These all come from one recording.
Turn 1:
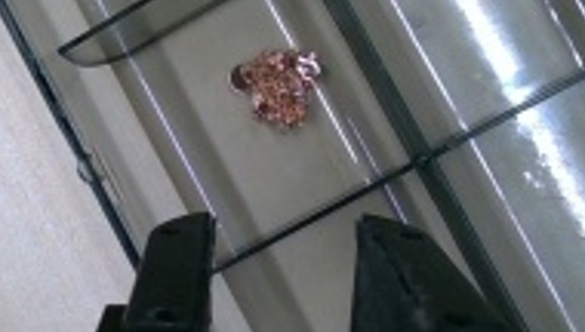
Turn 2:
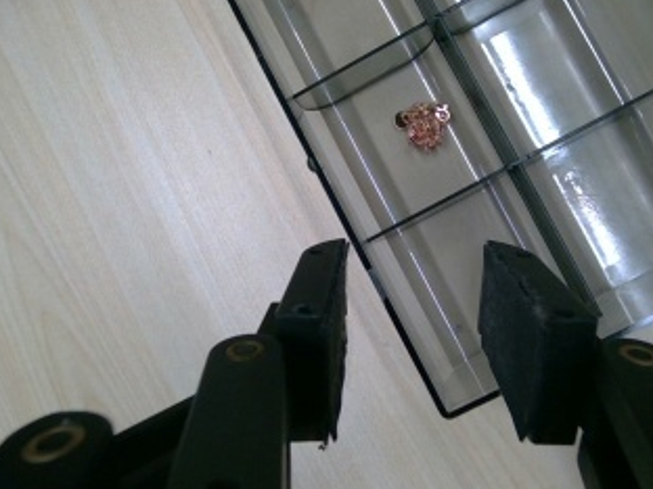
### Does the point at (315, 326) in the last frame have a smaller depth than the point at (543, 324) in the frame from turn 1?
Yes.

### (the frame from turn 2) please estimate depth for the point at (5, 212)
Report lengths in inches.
8.7 in.

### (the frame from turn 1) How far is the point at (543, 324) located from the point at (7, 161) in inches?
5.6 in.

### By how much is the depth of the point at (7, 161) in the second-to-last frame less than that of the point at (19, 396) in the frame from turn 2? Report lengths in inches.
1.9 in.

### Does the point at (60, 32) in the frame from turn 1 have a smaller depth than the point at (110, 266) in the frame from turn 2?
Yes.

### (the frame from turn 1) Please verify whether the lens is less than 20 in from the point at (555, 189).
Yes.

